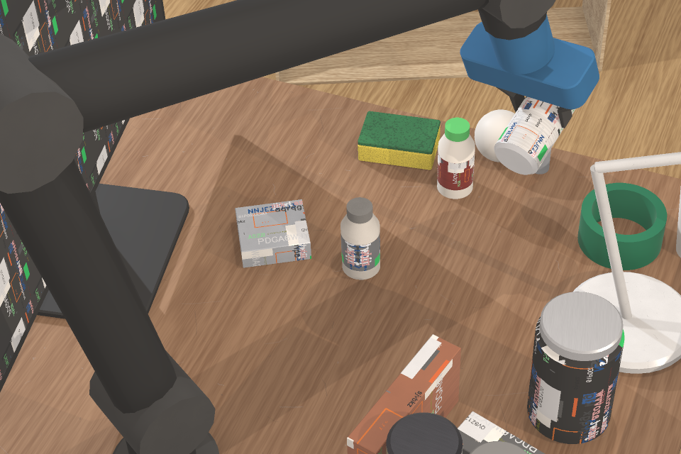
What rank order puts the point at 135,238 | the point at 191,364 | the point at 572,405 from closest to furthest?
the point at 572,405 → the point at 191,364 → the point at 135,238

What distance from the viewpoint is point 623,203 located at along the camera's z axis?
5.436 ft

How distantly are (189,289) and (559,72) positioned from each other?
0.519 metres

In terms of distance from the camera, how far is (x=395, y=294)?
1598mm

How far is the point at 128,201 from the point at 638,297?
63.3 centimetres

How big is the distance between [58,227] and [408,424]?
17.05 inches

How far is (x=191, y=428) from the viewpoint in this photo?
131.6 cm

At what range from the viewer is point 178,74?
3.485ft

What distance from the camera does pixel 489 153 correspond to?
5.644 ft

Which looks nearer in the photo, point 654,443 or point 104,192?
point 654,443

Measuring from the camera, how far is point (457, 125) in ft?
5.415

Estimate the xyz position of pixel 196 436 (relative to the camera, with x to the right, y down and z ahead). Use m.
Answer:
(-0.140, 0.204, 1.330)

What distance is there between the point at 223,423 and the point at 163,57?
0.544 metres

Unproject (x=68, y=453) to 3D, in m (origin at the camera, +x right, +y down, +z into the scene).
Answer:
(-0.290, 0.242, 1.453)

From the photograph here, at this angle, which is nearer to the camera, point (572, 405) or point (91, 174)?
point (572, 405)

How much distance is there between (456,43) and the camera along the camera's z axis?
123.23 inches

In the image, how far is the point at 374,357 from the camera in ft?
5.030
